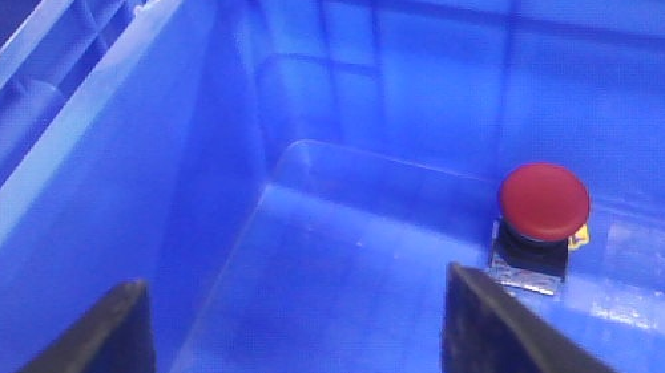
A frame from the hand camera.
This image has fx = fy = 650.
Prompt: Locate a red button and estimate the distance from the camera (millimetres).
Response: 544,201, 278 millimetres

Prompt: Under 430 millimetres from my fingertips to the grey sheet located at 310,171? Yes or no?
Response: not in view

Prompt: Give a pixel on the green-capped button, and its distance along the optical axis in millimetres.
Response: no green-capped button visible

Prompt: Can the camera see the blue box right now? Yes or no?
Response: yes

